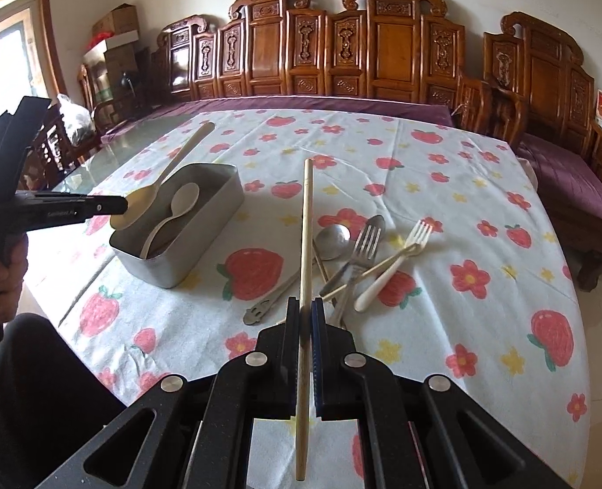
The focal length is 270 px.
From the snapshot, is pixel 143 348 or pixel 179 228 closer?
pixel 143 348

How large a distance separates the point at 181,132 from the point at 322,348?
0.853m

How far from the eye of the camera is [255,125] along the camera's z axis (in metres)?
0.684

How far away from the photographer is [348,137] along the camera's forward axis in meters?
0.567

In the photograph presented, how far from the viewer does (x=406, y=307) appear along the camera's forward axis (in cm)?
26.5

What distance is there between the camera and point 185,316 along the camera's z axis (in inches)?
10.99

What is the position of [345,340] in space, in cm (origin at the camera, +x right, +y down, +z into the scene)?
(1.6, 3.5, 9.4)

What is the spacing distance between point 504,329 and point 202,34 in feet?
6.633

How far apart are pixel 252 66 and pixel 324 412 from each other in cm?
167.8

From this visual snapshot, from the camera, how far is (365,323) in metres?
0.258

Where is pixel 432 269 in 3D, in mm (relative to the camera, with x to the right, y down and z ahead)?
(156, 31, 294)

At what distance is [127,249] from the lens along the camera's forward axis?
339mm

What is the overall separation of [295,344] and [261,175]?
0.427 m

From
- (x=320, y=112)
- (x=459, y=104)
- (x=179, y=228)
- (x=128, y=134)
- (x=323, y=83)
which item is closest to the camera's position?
(x=179, y=228)

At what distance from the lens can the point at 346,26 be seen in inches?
40.24

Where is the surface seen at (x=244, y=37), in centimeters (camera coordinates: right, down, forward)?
(-34.2, -122.1, 122.7)

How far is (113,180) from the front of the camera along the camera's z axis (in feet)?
1.868

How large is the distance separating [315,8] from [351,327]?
155.5 cm

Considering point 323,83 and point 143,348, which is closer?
point 143,348

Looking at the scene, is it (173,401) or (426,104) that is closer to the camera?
(173,401)

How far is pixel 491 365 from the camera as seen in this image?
0.200m

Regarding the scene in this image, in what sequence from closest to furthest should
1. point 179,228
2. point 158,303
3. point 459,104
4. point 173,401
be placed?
1. point 173,401
2. point 158,303
3. point 179,228
4. point 459,104

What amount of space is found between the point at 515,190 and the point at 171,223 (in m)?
0.628
